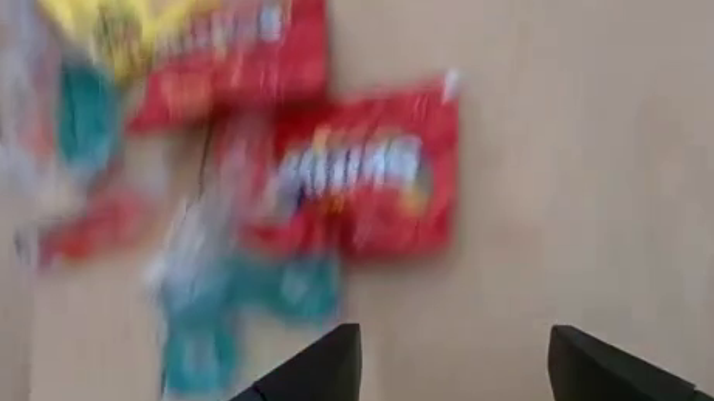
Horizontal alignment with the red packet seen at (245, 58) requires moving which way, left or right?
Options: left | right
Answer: left
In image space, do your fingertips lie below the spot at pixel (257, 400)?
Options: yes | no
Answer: no
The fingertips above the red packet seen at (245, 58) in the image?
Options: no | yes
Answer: no
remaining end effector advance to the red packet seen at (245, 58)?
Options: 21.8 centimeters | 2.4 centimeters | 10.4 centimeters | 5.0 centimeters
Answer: 10.4 centimeters
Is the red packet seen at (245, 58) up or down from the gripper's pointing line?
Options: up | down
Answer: up
